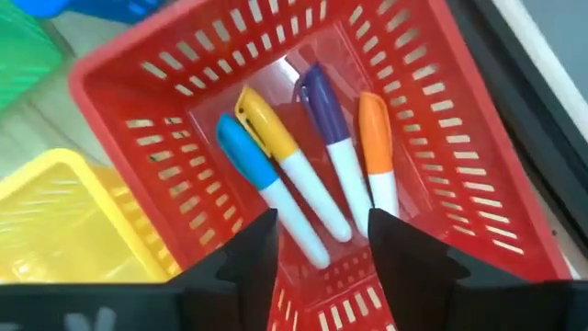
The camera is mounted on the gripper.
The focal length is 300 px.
Prompt: my fingertips and the orange-capped marker located at (376, 146), less than 3 centimetres apart? (Y/N)
Response: N

Prompt: Relative to my fingertips, how far to the side is the blue-capped marker located at (266, 188)? Answer in cm.
Response: My estimate is 2.3 centimetres left.

Prompt: how much the gripper must go left-right, up-down and front-back for touching the yellow-capped marker located at (289, 161)? Answer in cm.
Response: 1.3 centimetres left, 1.0 centimetres up and 3.4 centimetres forward in the hand's frame.

Prompt: How big a vertical shift, in the end effector's frame, aims the gripper at the purple-capped marker located at (332, 151)? Answer in cm.
Response: Moving 1.4 centimetres up aligns it.

Prompt: How far forward of the tool tip is the purple-capped marker located at (332, 151), along the tool axis? Answer in cm.
Response: 3.8 centimetres.

Prompt: How far into the scene is the blue-capped marker located at (266, 188), counting from the camera? Answer in cm.
Response: Depth: 13.7 centimetres.

